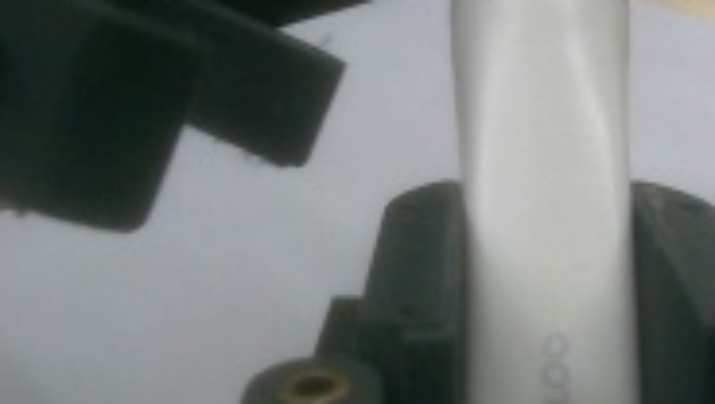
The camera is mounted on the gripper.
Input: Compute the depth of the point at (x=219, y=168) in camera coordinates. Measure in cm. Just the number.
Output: 38.4
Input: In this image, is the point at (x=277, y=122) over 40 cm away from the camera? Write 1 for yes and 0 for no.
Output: 0
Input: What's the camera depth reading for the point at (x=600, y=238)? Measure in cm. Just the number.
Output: 7.8
